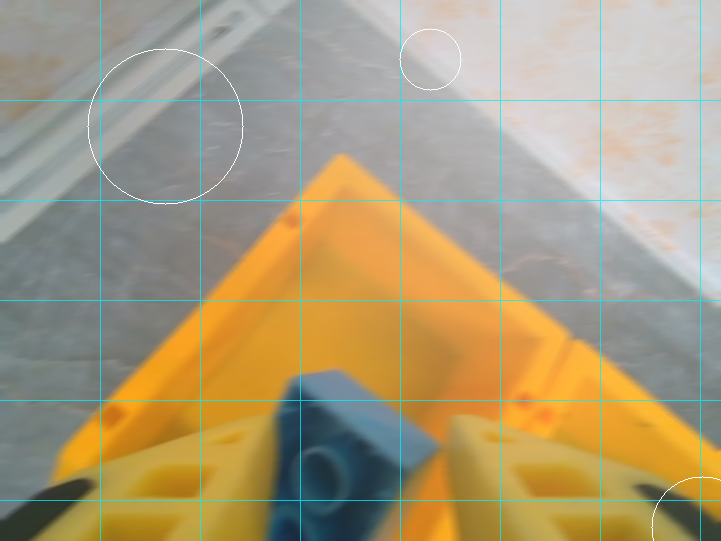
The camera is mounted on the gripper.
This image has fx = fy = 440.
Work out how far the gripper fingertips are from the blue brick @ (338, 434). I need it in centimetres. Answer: 0.5 cm.
